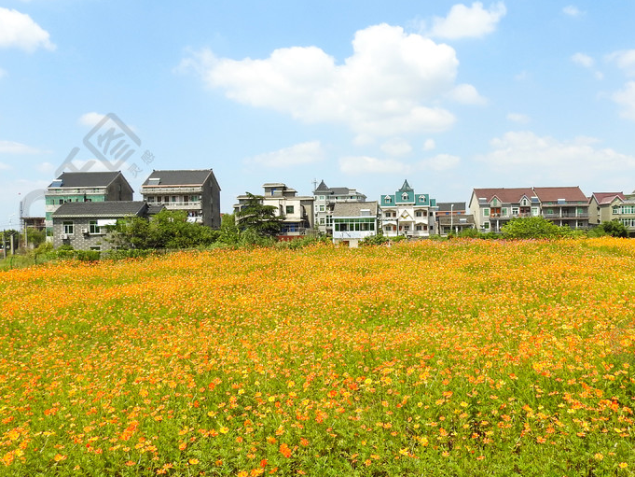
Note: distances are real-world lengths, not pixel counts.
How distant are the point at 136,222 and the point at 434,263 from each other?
116ft

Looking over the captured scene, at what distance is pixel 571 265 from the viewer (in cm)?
1855

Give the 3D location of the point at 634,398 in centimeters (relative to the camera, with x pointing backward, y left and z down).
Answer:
(-583, -451, 228)

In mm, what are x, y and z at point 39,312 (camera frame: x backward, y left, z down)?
(-15100, 8380, 2293)

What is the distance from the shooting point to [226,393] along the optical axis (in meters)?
7.59

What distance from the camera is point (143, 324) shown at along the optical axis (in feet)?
43.3

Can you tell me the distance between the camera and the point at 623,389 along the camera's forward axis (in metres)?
6.20

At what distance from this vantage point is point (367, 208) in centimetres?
7169

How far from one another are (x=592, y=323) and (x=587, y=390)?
4.13 metres

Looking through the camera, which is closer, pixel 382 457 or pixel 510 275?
pixel 382 457

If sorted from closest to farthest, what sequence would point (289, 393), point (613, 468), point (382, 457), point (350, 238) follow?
point (613, 468) < point (382, 457) < point (289, 393) < point (350, 238)

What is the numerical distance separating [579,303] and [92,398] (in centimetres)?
1143

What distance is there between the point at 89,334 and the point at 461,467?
10.7m

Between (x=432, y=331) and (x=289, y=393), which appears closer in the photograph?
(x=289, y=393)

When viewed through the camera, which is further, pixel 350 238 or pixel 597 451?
pixel 350 238

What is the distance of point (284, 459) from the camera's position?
18.3 feet

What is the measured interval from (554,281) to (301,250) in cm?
1879

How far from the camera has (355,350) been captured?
9.04 meters

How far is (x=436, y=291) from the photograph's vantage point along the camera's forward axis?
48.3ft

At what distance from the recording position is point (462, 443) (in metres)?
5.43

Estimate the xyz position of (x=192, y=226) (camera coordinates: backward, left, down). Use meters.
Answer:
(-49.14, 12.63, -1.16)

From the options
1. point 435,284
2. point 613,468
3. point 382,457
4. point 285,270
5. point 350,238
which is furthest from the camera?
point 350,238

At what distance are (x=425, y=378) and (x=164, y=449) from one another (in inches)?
154
